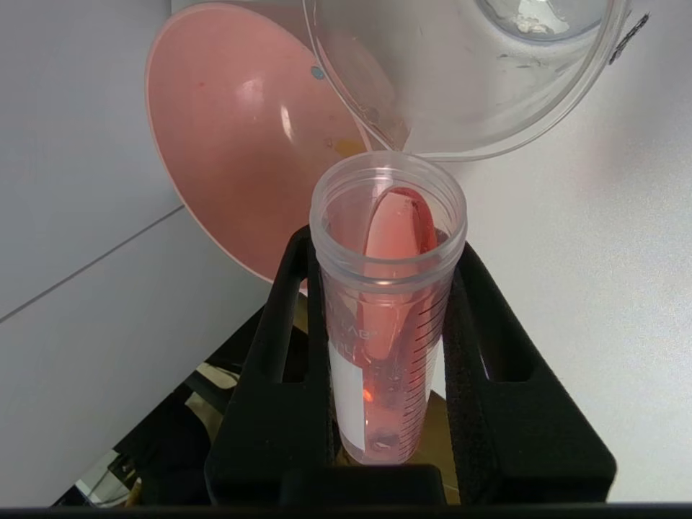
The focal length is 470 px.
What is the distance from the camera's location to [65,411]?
0.470 meters

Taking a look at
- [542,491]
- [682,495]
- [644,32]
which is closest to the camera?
[542,491]

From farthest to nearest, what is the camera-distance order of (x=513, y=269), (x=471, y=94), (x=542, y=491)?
(x=513, y=269) > (x=471, y=94) > (x=542, y=491)

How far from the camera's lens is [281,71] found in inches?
10.18

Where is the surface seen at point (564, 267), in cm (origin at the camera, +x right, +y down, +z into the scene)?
(11.8, 0.4, 25.2)

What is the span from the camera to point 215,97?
0.265m

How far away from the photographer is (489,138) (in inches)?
4.90

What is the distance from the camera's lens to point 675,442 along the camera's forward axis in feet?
0.901

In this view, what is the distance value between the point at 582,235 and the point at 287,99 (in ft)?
0.587

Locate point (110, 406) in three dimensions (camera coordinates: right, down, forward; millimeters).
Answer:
(-279, 174, 545)

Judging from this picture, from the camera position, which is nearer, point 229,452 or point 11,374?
point 229,452

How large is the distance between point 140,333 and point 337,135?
0.365 meters

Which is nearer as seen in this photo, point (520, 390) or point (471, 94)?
point (520, 390)

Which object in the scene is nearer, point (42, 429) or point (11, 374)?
point (11, 374)

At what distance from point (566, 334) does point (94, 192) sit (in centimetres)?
33.8

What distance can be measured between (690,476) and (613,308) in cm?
12.9

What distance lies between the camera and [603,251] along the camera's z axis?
0.235m

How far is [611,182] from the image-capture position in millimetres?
214

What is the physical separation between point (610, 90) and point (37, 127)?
1.004 feet

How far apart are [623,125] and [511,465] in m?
0.187

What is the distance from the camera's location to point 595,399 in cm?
29.2

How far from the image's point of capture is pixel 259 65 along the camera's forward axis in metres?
0.255

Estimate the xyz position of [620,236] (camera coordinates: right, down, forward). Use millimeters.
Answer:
(133, -11, 225)
